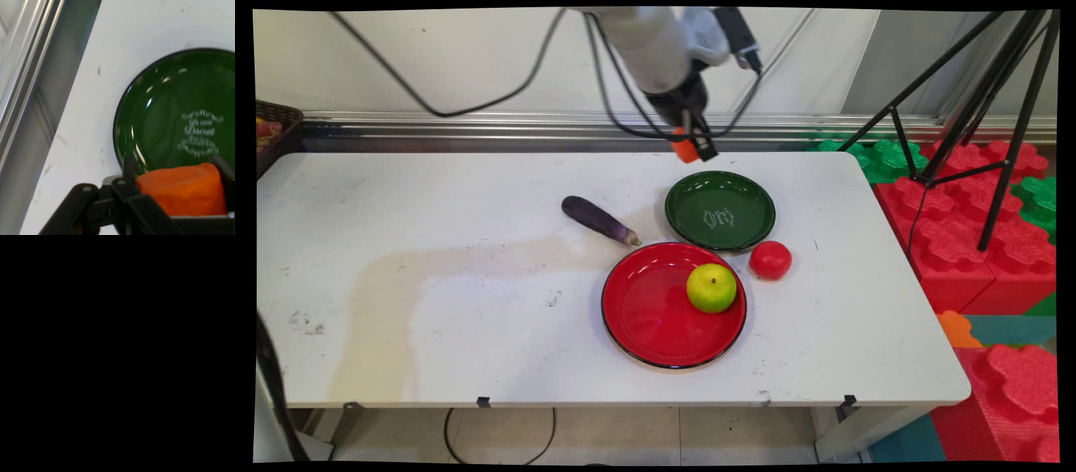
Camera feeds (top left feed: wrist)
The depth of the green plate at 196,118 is 415 millimetres.
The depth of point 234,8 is 428 millimetres.
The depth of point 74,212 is 117 millimetres.
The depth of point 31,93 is 601 millimetres.
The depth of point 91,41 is 505 millimetres.
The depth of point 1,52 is 580 millimetres.
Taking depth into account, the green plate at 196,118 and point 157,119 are 55 millimetres apart.
